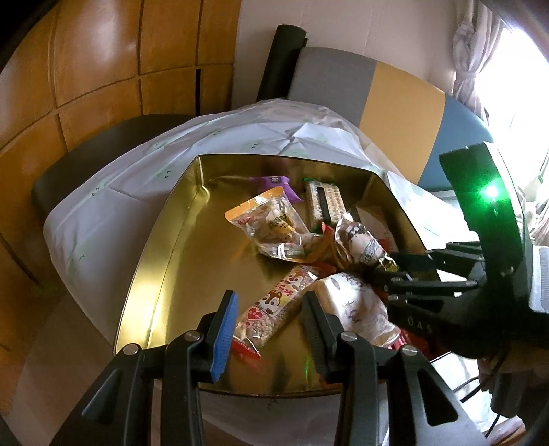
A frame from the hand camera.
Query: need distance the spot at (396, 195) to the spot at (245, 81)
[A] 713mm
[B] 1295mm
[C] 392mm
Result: B
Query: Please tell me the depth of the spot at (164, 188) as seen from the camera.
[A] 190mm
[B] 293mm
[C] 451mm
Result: B
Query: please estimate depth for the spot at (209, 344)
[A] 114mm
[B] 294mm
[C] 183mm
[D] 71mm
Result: D
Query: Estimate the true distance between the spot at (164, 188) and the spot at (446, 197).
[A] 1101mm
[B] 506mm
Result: A
